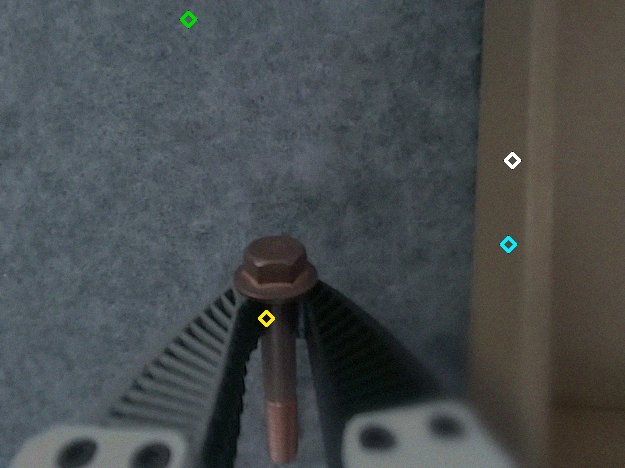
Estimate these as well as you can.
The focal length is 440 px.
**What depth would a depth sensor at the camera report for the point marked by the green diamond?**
143 millimeters.

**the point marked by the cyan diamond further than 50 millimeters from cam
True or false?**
True.

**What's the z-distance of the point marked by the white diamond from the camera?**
103 millimeters.

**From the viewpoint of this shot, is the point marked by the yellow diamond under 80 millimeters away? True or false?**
False.

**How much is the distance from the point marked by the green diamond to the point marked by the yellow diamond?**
100 millimeters.

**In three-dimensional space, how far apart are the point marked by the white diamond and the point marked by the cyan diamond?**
20 millimeters.

